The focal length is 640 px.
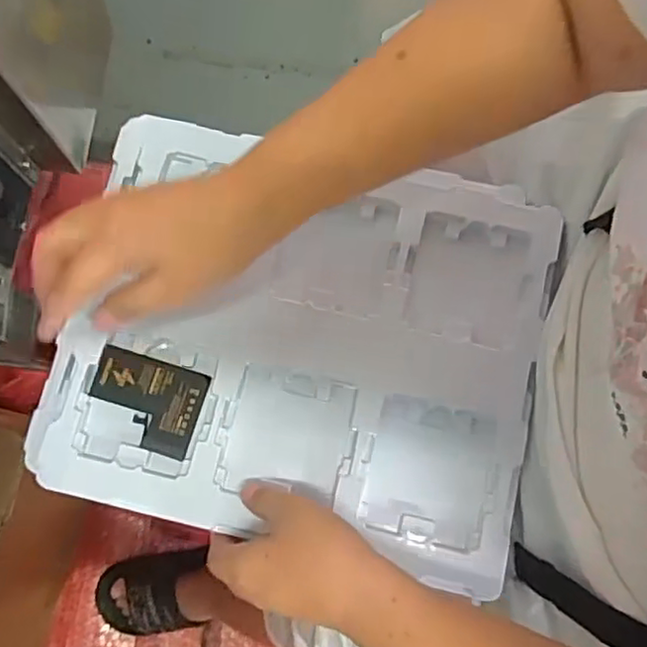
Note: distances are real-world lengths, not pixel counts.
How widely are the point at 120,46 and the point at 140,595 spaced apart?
908mm

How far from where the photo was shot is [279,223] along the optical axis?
1.101 feet

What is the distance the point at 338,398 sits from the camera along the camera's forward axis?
0.450 metres

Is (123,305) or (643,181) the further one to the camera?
(123,305)

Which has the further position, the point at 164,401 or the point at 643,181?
the point at 164,401

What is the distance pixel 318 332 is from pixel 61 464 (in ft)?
0.639

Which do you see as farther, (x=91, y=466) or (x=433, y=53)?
(x=91, y=466)

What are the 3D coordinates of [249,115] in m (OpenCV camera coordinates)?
(-0.132, -0.372, 1.144)

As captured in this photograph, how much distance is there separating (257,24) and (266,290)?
0.953 meters

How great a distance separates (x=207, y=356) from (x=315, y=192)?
0.170 m

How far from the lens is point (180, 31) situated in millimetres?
1192

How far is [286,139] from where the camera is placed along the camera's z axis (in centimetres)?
32.8

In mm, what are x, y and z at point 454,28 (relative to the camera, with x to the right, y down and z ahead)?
(64, -144, 312)

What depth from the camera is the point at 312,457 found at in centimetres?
44.1

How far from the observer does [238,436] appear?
442mm

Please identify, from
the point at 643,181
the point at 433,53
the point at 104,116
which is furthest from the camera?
the point at 104,116

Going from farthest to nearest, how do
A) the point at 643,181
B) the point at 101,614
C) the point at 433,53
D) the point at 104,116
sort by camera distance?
the point at 104,116 > the point at 101,614 > the point at 433,53 > the point at 643,181

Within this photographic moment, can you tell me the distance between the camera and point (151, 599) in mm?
853

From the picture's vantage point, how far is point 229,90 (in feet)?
3.742

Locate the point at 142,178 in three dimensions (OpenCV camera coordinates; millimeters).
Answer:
(-137, -110, 484)

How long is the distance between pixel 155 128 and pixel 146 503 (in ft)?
0.913

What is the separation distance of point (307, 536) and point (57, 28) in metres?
1.055

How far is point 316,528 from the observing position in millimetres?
365
